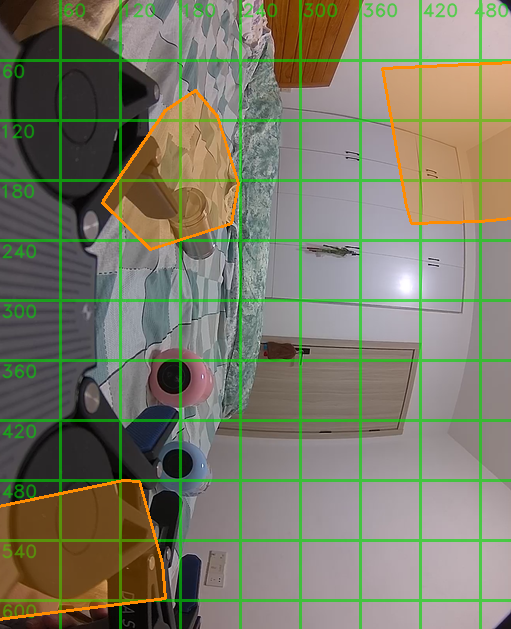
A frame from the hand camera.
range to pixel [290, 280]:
230 cm
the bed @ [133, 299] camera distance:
31 cm
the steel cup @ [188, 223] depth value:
40 cm
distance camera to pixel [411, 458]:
208 cm
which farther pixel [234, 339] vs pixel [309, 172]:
pixel [309, 172]
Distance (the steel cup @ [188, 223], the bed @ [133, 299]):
15 cm
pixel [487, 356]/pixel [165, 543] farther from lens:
pixel [487, 356]
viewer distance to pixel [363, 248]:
226 cm
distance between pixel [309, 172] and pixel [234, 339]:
176 cm
